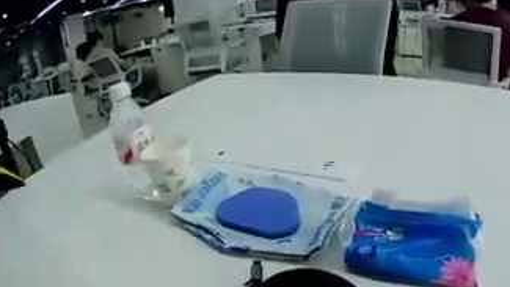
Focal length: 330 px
From the camera's view, does putting your hand on the right side of the wrapper and pushing move the wrapper toward the packet near (262, 212)? Yes
If the wrapper tows the packet near (262, 212) behind it, which way is the pair heading in the image, left or right? Right
